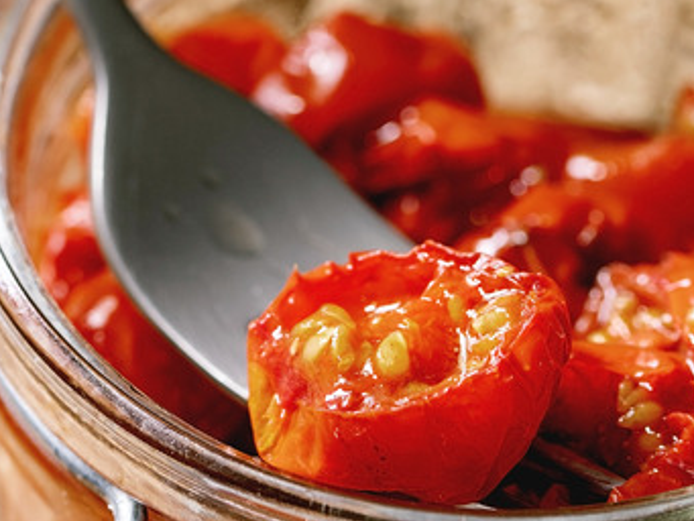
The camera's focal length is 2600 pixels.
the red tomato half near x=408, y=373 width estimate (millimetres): 25
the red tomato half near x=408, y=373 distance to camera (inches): 8.0
